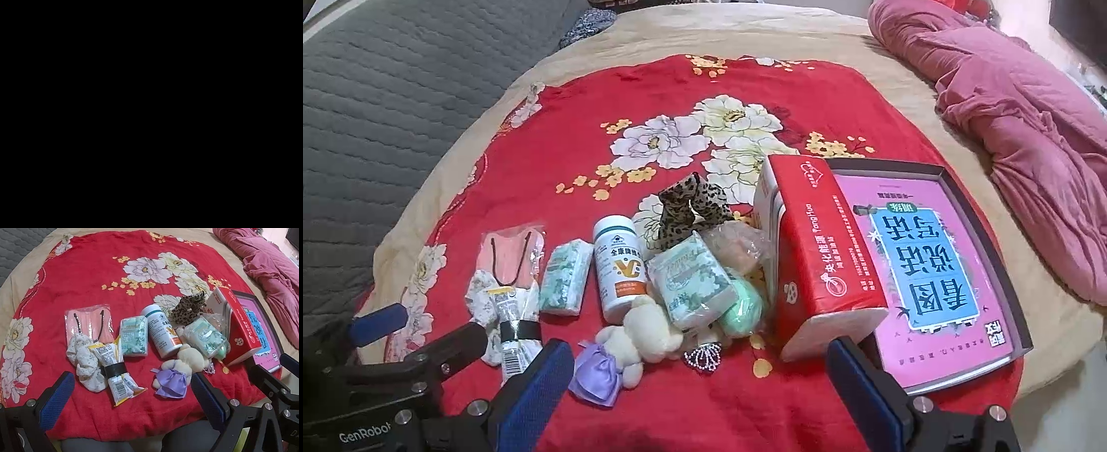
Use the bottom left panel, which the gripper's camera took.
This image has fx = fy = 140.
<question>The tissue pack at <133, 335>: how wide?
A. 33 millimetres
B. 54 millimetres
C. 88 millimetres
D. 142 millimetres</question>
<answer>B. 54 millimetres</answer>
<question>Estimate how far the red floral blanket at <91, 267> lies from the leopard scrunchie at <190, 308> in the physical scene.
A. 336 millimetres
B. 235 millimetres</question>
<answer>A. 336 millimetres</answer>
<question>Say which is nearer to the lens: the taped snack packet at <116, 370> or the white bottle at <160, 331>.
A. the taped snack packet
B. the white bottle</question>
<answer>A. the taped snack packet</answer>
<question>How far off is the tissue pack at <133, 335> from whoever took this picture?
A. 255 millimetres
B. 121 millimetres</question>
<answer>A. 255 millimetres</answer>
<question>What is the real-world size of the tissue pack at <133, 335> at its longest?
A. 78 millimetres
B. 119 millimetres</question>
<answer>A. 78 millimetres</answer>
